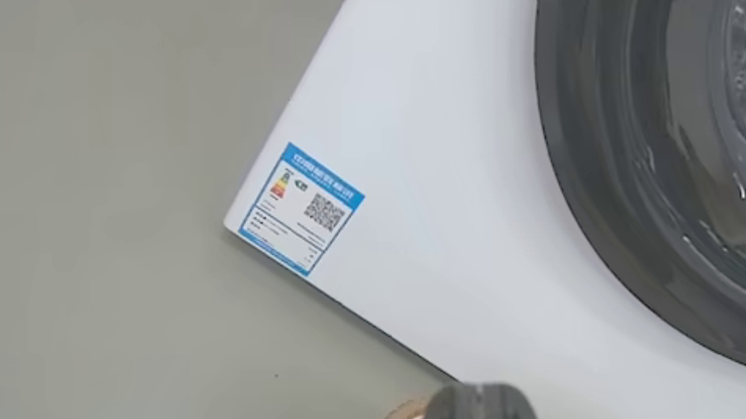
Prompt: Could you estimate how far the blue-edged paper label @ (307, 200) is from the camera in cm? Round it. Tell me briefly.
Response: I'd estimate 63 cm.

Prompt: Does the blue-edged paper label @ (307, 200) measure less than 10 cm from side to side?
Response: yes

